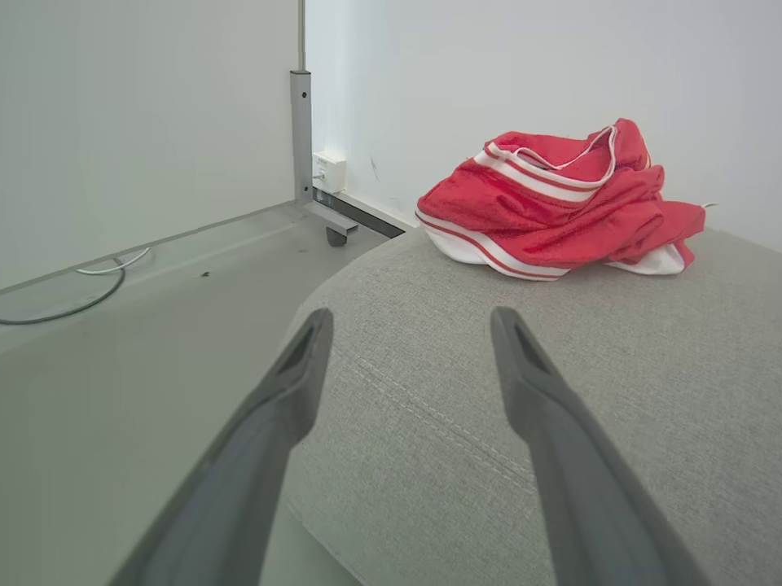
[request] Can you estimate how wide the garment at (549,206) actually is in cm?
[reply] 21
